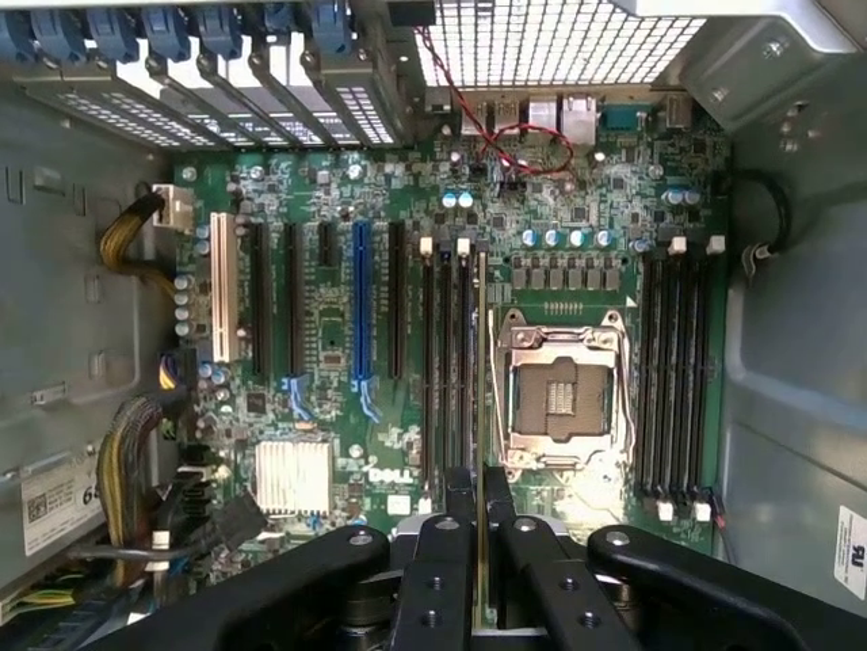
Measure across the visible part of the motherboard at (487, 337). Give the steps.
Real size ≈ 30.8 cm
Endpoints: (197, 354), (723, 325)
Size in pixels = √((723 - 197)² + (354 - 325)²) = 527 px
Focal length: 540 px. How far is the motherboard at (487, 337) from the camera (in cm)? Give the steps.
Depth = focal length · real size / size in pixels = 540 · 30.8 / 527 = 31.6 cm
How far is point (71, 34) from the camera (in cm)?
19.3
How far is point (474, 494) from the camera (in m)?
0.139
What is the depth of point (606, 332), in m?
0.301
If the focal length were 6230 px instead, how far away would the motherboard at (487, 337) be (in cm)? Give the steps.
Depth = focal length · real size / size in pixels = 6230 · 30.8 / 527 = 364.1 cm
